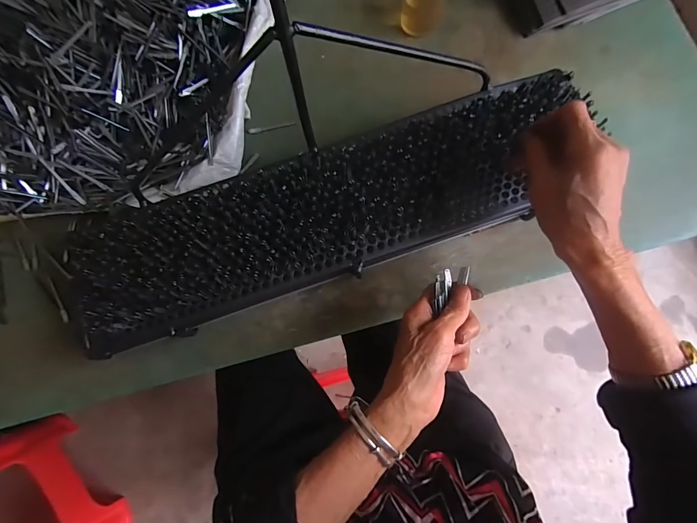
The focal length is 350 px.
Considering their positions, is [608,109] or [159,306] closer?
[159,306]

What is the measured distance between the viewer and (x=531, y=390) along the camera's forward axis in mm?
972

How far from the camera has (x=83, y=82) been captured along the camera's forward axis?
1.389 ft

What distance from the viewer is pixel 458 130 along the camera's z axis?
376mm

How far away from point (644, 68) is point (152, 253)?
667 mm

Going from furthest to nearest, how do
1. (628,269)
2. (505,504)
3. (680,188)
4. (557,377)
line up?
(557,377) → (680,188) → (505,504) → (628,269)

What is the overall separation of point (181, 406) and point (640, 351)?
1.13 metres

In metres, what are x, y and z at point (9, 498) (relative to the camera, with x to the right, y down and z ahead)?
(-0.862, 0.602, 0.887)

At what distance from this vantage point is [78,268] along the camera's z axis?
0.38 meters

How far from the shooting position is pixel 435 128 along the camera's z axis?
378mm

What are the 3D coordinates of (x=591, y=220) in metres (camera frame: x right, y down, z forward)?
(0.188, -0.031, 0.271)

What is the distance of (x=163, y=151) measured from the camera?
1.547 feet

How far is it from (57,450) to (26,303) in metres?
0.67

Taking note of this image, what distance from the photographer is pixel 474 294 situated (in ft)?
1.10

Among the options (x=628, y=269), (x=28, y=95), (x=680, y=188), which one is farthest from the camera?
(x=680, y=188)

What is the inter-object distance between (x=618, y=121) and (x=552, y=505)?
37.33 inches

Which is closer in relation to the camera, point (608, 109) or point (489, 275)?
point (489, 275)

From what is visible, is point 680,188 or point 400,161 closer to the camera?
point 400,161

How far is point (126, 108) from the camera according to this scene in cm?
45.6

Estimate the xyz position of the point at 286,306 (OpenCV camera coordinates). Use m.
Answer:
(-0.077, 0.056, 0.435)

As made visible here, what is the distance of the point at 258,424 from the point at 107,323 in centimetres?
22.8

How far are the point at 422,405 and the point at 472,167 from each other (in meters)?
0.25

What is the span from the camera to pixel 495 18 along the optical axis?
494 millimetres
